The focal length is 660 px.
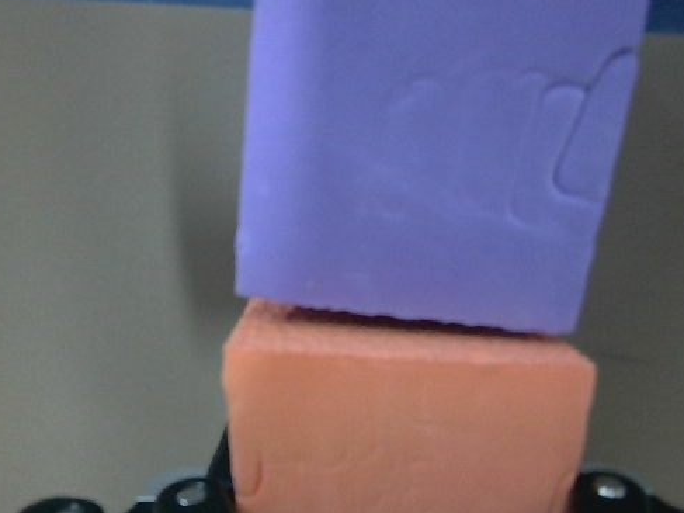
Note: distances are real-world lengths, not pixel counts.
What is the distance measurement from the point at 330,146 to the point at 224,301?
0.088 meters

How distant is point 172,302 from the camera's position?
17.9cm

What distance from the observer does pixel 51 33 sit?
163 millimetres

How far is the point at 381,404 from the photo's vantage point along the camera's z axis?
10.6cm

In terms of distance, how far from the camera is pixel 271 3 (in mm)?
98

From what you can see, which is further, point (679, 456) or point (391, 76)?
point (679, 456)

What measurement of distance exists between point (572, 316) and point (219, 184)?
0.098 metres

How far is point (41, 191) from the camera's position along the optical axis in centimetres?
17.4

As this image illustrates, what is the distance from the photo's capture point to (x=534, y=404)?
0.346 ft

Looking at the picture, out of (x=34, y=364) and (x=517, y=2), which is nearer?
(x=517, y=2)

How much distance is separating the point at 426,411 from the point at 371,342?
0.047 ft

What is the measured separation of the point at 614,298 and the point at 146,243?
0.406 ft

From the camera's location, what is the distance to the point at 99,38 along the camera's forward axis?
163 millimetres

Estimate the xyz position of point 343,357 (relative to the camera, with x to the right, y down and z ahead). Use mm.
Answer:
(0, 16, 105)

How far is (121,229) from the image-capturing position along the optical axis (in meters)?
0.175

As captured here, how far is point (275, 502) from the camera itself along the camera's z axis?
10.6 centimetres

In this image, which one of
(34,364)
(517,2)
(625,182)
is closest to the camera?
(517,2)

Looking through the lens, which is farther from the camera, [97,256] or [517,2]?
[97,256]

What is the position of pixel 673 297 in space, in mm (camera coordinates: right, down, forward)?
(85, 11, 170)

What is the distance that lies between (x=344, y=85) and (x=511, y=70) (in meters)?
0.024

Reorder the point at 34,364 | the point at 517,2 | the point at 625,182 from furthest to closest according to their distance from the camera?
the point at 34,364 > the point at 625,182 > the point at 517,2

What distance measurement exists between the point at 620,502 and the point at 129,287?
13.0cm

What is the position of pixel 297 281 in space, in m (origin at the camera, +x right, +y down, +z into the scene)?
(-0.007, 0.004, 0.106)
